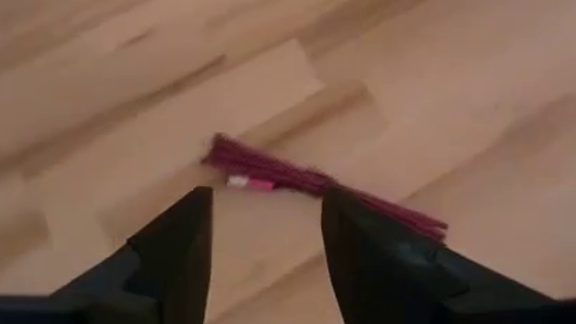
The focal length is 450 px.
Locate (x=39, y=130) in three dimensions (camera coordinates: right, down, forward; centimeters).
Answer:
(-16.0, -2.0, 27.1)

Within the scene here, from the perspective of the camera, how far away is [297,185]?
29.8 centimetres

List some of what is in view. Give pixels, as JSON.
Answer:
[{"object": "maroon cable", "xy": [317, 181]}]

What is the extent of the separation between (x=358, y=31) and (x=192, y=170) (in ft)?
0.507

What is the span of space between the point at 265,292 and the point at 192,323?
8.71 inches

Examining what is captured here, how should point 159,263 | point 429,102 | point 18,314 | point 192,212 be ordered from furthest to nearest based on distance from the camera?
1. point 429,102
2. point 192,212
3. point 159,263
4. point 18,314

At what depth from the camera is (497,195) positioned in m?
0.337

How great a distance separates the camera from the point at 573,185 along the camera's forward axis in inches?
13.82

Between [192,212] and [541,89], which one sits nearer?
[192,212]

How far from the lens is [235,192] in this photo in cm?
29.6

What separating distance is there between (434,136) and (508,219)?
0.250 feet

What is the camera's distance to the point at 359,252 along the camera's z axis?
8.6 cm

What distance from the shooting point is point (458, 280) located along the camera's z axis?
0.068 metres

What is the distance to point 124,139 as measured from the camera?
0.283 metres

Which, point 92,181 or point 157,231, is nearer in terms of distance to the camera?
point 157,231

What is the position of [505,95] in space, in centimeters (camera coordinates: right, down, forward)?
(15.7, -4.9, 34.7)

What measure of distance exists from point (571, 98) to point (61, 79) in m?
0.366

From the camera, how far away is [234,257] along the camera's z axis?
0.292m
